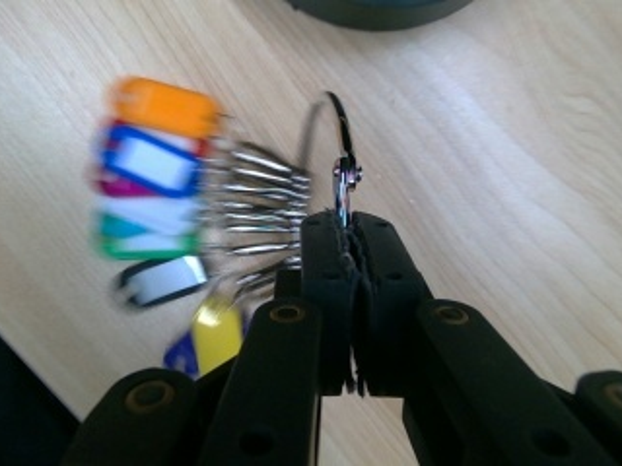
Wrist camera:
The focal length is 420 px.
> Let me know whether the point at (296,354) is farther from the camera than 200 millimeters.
No
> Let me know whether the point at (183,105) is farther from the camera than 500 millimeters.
No
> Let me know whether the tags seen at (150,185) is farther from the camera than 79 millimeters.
Yes
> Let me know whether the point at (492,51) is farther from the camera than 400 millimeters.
No
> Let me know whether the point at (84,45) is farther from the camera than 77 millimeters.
Yes
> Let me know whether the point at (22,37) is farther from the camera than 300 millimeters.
No
